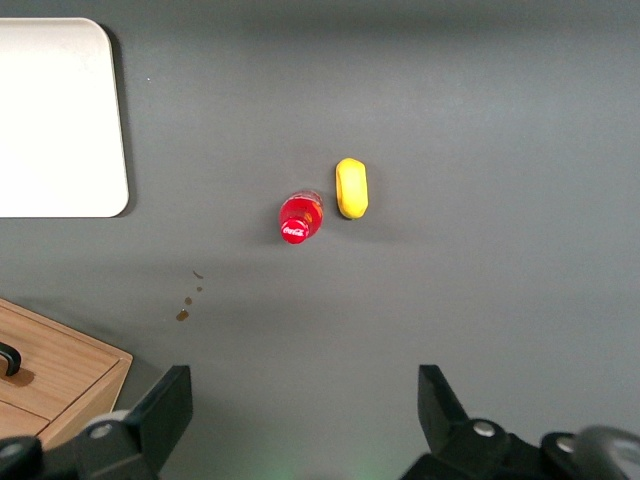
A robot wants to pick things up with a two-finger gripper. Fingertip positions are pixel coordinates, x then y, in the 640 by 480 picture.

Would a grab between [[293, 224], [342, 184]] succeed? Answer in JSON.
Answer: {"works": false, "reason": "finger_hits_object"}

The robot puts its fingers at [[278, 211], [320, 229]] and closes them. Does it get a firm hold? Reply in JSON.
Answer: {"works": true}

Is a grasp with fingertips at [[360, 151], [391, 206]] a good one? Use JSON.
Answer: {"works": false, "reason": "slips"}

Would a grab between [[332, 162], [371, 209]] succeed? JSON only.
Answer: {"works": true}

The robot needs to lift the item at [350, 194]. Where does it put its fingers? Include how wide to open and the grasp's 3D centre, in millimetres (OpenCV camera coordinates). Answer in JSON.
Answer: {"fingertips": [[335, 160], [367, 214]], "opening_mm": 90, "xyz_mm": [38, -74, 546]}

